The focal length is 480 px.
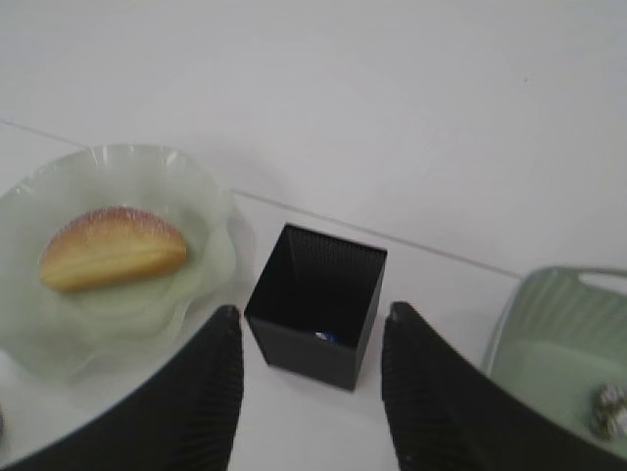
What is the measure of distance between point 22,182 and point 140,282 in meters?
0.13

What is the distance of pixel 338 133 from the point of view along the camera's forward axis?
513 millimetres

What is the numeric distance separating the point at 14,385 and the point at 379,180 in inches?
14.09

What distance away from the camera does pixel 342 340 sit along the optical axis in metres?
0.38

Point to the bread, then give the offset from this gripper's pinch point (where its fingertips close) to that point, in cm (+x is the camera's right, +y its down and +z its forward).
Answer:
[109,246], offset (-15.8, -0.3, 25.3)

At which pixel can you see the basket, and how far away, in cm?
(548, 324), 36.3 cm

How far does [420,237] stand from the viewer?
0.44m

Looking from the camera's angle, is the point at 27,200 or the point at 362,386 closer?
the point at 362,386

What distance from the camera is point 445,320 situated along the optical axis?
1.286 feet

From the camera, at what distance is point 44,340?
375mm

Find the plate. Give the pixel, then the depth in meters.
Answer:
[197,197], 0.432 meters

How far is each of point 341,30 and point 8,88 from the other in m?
0.41

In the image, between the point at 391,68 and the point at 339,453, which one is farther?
the point at 391,68

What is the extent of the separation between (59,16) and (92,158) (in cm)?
34.6

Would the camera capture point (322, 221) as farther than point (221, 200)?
Yes

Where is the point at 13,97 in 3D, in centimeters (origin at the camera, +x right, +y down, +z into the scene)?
(-35.8, -14.2, 57.4)

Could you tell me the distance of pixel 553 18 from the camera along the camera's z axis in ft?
1.96

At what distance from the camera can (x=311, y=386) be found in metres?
0.36

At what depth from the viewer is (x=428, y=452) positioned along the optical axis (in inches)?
3.31

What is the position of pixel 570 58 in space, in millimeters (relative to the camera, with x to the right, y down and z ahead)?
(293, -182, 557)

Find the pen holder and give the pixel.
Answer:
[315,303]
